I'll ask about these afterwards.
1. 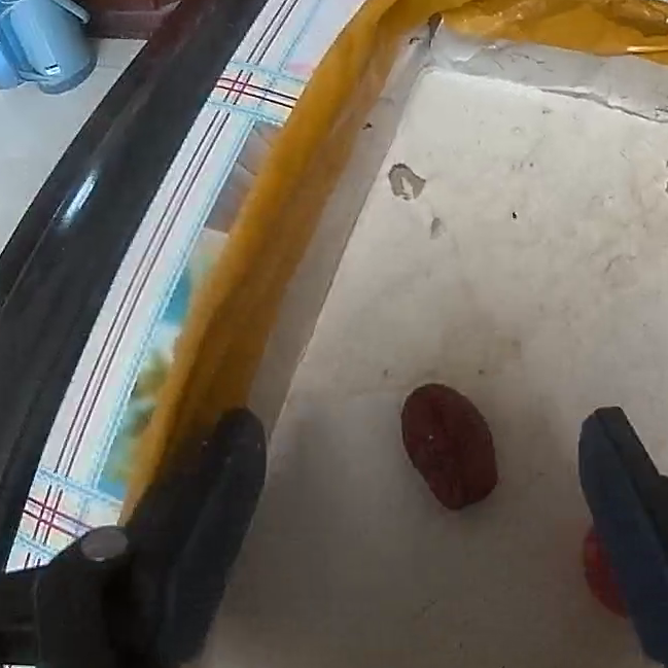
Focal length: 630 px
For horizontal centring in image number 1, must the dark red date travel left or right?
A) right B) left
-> B
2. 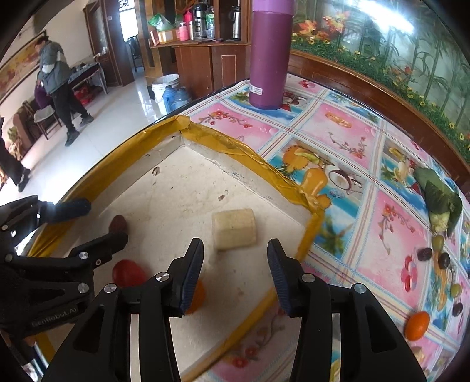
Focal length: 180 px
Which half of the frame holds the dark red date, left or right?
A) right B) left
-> B
